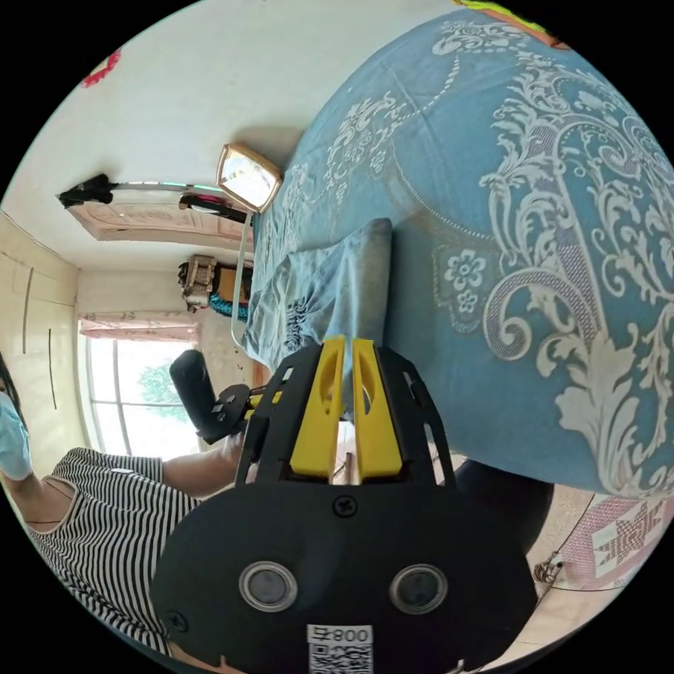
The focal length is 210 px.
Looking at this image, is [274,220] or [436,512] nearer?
[436,512]

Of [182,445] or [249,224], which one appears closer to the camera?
[249,224]

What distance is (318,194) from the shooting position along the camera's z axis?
538mm

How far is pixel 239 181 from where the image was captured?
101.8 cm

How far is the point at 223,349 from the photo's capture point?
3421 mm

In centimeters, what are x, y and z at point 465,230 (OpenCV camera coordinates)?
(13.6, -11.6, 18.2)

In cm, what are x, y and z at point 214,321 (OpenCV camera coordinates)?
(-214.2, -28.3, 331.1)

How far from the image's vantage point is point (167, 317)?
2802 mm

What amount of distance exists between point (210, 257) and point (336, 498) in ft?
10.256

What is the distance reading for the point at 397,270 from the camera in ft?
0.867

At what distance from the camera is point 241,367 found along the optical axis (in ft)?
11.840

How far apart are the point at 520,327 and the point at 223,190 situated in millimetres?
1655

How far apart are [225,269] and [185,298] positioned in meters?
0.687

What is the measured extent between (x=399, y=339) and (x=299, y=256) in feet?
1.350

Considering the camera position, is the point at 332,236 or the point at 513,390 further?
the point at 332,236

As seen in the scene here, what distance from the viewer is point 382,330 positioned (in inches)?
9.96

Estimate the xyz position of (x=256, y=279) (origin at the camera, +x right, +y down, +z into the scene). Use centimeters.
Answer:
(-50.3, -36.0, 122.5)

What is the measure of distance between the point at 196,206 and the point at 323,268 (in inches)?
61.91

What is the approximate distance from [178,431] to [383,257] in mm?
4736

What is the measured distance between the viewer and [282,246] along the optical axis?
2.629 feet

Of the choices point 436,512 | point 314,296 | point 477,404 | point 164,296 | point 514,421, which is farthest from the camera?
point 164,296

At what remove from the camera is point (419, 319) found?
22.8 centimetres

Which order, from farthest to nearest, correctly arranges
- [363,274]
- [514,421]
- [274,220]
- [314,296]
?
[274,220], [314,296], [363,274], [514,421]
